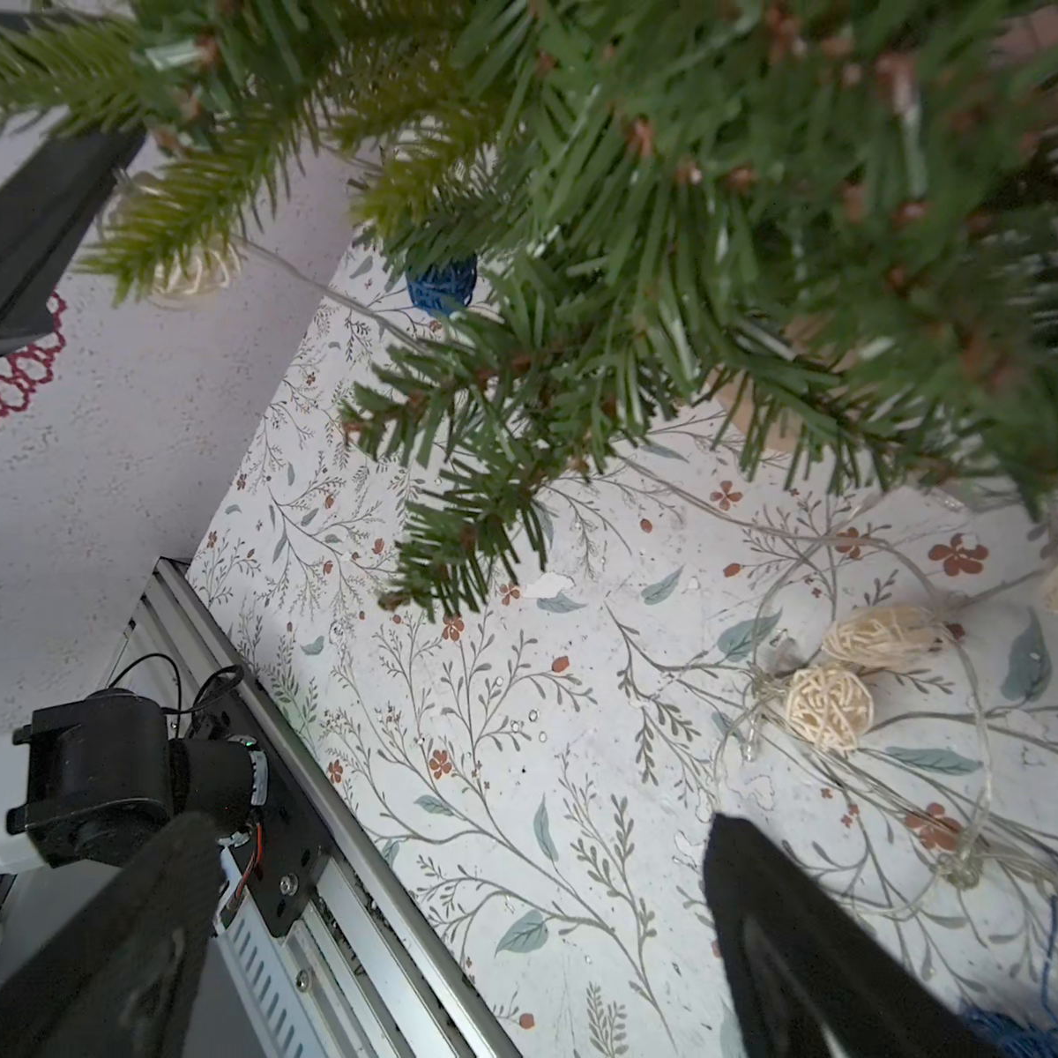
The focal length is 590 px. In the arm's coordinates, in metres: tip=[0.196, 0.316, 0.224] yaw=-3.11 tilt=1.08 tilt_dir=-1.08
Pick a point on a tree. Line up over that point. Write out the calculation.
Tree: at (654, 145)
Where the gripper would land: (793, 842)
Offset right in the image ≈ 0.056 m, after correcting for the viewing angle (in raw pixels, the point is left of the landing spot)
Offset up in the image ≈ 0.075 m
Image right, in the arm's axes = (cos(yaw), sin(yaw)) = (cos(-3.11), sin(-3.11)) = (-1.000, -0.032)
Image up, in the arm's axes = (-sin(yaw), cos(yaw)) = (0.032, -1.000)
Move = offset right × image right + offset up × image up = 0.056 × (-1.000, -0.032) + 0.075 × (0.032, -1.000) = (-0.054, -0.077) m
Goal = tip + move = (0.196, 0.316) + (-0.054, -0.077) = (0.142, 0.239) m
Distance to move = √((-0.054)² + (-0.077)²) = 0.094 m
Lined up before the move (within 0.02 m)? 0.094 ≥ 0.02, so no
